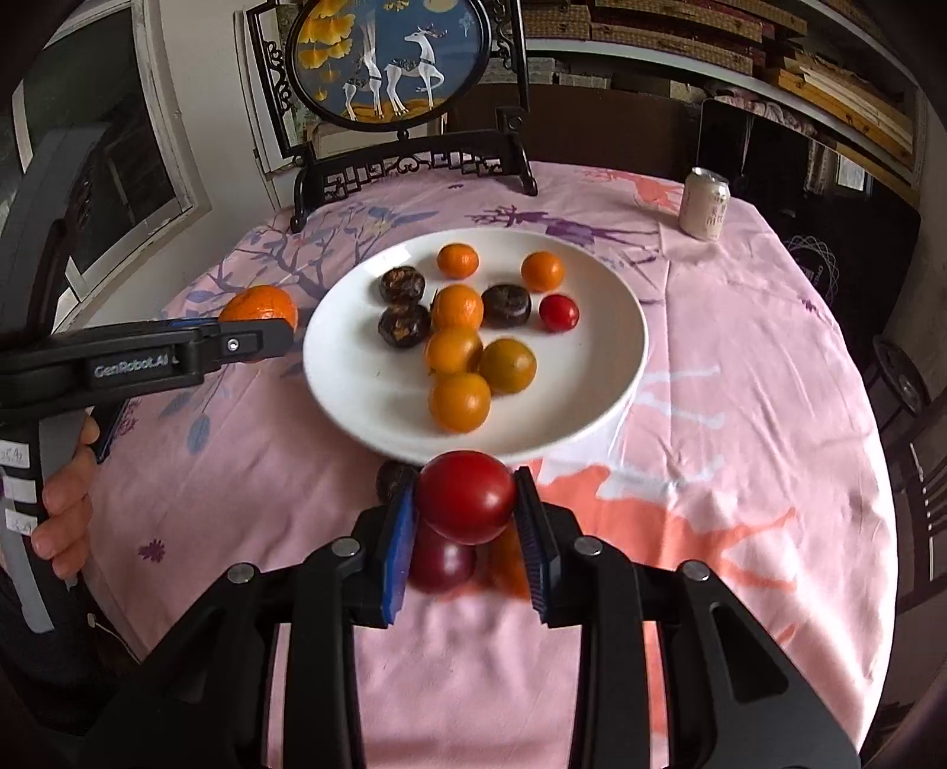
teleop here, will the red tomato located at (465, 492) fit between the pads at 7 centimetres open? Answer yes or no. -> Yes.
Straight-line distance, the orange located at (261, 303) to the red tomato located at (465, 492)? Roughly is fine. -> 13 centimetres.
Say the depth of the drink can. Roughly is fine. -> 34 centimetres.
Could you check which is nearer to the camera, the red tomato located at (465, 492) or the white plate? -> The red tomato.
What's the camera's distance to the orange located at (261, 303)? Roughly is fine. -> 15 centimetres.
